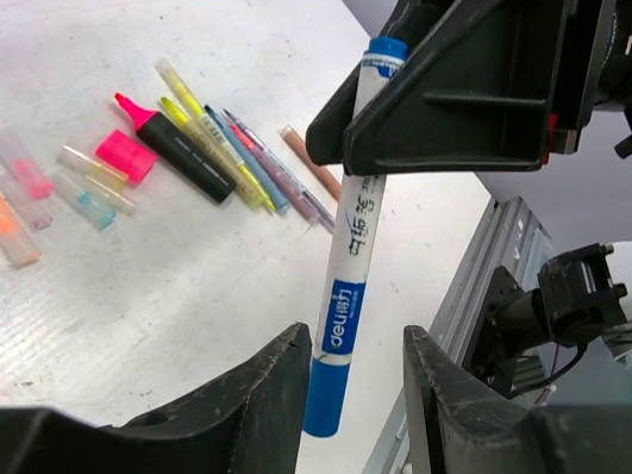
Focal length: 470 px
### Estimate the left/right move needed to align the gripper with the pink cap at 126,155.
15.6 centimeters to the left

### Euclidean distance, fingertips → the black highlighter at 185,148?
25.4 centimeters

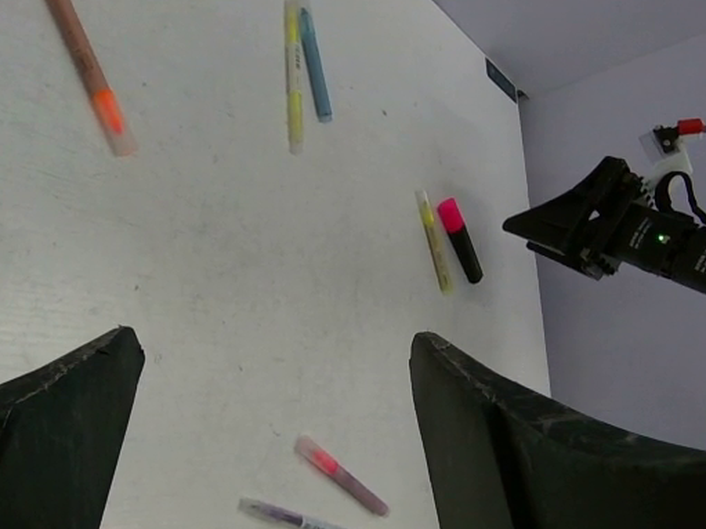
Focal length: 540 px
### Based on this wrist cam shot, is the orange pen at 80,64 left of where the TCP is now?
Yes

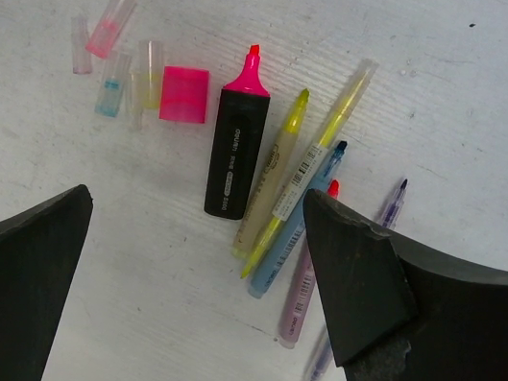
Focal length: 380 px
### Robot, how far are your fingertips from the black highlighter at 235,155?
6.7 centimeters

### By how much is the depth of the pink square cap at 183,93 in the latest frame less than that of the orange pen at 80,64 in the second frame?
11.2 centimeters

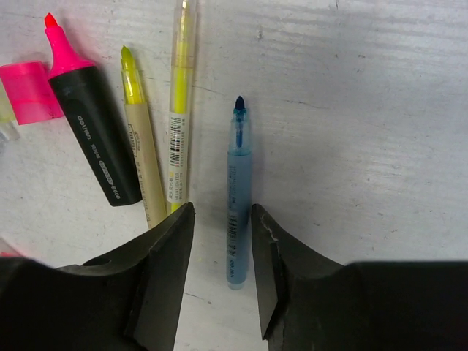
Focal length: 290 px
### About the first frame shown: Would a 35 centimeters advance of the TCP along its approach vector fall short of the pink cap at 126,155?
No

